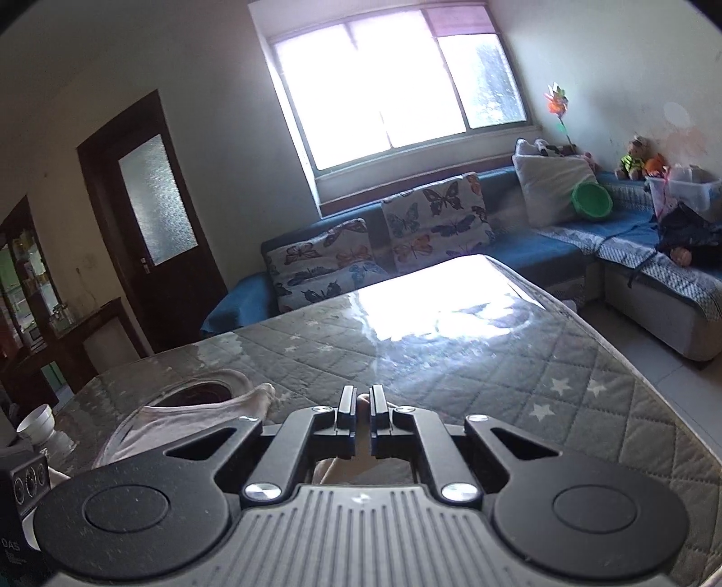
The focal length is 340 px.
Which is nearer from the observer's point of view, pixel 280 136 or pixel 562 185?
pixel 562 185

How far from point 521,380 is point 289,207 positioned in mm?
1962

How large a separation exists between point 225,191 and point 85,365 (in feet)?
6.26

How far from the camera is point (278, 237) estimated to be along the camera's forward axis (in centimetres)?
199.9

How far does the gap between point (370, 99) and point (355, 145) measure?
427mm

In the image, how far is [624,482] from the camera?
1.82 inches

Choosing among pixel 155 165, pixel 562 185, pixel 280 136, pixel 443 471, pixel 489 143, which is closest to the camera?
pixel 443 471

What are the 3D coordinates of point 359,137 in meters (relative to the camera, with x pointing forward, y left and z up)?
(2.504, 0.005, 1.442)

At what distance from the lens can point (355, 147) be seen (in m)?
2.53

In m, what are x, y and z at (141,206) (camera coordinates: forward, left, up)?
(2.201, 1.769, 0.868)

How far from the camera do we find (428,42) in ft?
7.07

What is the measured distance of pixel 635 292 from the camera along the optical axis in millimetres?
1110

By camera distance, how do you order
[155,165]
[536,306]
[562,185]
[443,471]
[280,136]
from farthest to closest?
[155,165] → [280,136] → [562,185] → [536,306] → [443,471]

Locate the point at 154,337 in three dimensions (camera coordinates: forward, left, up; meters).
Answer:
(2.321, 1.640, -0.194)

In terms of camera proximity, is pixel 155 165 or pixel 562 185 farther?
pixel 155 165

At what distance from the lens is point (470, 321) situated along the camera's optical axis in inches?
18.03

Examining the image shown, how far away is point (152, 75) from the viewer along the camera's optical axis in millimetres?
1555

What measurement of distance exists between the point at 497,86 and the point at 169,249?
3.14 metres

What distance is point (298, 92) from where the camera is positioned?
228.1 centimetres

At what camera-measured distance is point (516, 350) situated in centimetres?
36.3

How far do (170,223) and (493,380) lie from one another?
2.67 meters

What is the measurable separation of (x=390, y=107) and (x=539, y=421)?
2813 mm

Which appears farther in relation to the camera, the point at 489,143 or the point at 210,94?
the point at 489,143
